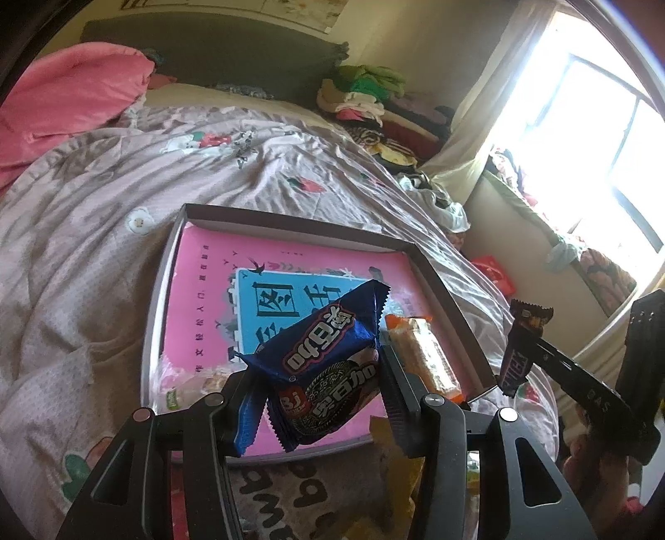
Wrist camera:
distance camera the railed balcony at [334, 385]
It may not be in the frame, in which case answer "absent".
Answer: absent
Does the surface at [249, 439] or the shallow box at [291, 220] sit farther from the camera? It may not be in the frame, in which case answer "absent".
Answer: the shallow box at [291, 220]
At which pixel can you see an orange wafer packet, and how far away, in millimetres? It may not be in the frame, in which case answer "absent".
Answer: [428, 357], 212 millimetres
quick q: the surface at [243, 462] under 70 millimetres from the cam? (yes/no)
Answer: no
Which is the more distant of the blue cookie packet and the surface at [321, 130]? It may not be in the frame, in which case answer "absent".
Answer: the surface at [321, 130]
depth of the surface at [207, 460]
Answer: 49 millimetres
